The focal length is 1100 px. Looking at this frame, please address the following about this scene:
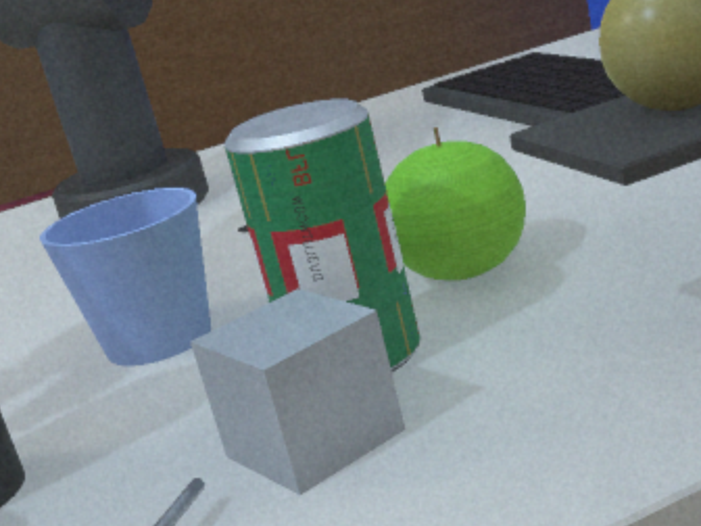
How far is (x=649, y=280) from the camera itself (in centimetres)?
54.3

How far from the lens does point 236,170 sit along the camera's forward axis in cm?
48.8

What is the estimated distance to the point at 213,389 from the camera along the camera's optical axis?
458 millimetres

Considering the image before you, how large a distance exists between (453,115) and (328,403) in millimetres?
567

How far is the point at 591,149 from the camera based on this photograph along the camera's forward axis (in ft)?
1.346

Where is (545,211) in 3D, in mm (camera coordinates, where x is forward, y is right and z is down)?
(674, 120, -32)

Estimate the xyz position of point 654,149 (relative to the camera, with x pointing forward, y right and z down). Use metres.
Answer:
(0.393, 0.110, -0.041)

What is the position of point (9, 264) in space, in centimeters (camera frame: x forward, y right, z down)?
(84.0, -25.3, 0.1)

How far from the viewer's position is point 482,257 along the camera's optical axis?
1.879 feet

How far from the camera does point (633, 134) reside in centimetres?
41.6

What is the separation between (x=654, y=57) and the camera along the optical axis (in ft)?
1.325

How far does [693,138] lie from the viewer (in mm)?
394

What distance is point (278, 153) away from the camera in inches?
18.48
